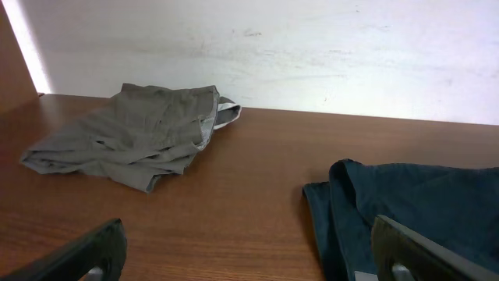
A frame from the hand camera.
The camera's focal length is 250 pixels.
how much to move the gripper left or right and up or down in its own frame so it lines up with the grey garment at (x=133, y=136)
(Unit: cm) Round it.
left 19 cm / down 10 cm
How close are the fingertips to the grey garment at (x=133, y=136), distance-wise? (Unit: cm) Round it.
~37 cm
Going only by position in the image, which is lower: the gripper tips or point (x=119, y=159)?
the gripper tips
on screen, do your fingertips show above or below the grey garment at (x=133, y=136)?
below
